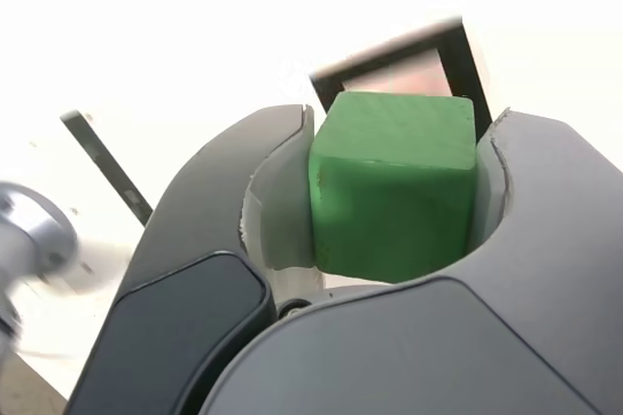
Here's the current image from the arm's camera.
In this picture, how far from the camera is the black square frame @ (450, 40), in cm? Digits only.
26.0

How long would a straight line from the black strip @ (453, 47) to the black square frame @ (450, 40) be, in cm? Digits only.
0.5

